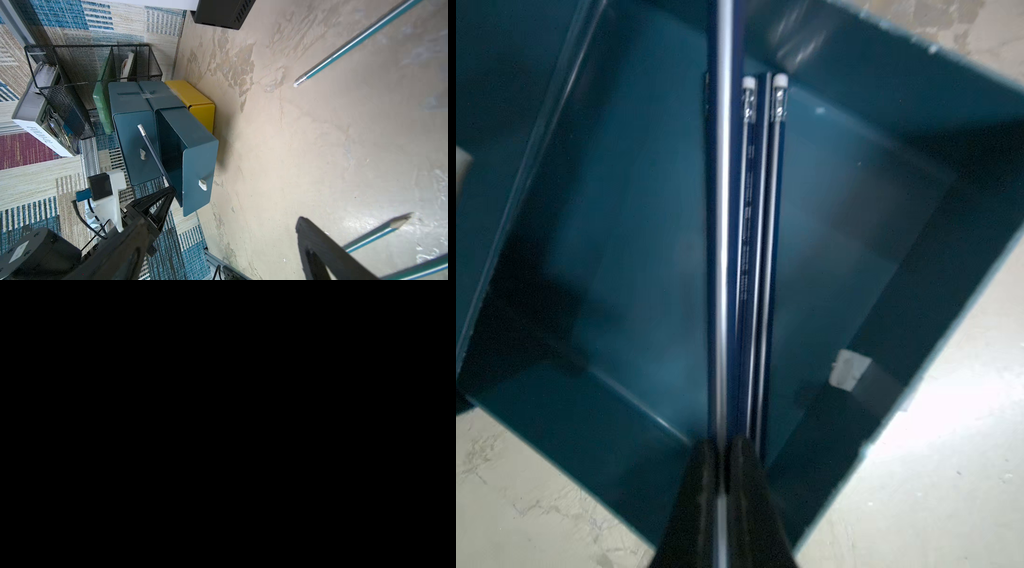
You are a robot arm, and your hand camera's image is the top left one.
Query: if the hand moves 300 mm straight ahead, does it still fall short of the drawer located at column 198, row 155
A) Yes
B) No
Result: B
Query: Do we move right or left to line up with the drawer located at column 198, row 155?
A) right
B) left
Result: B
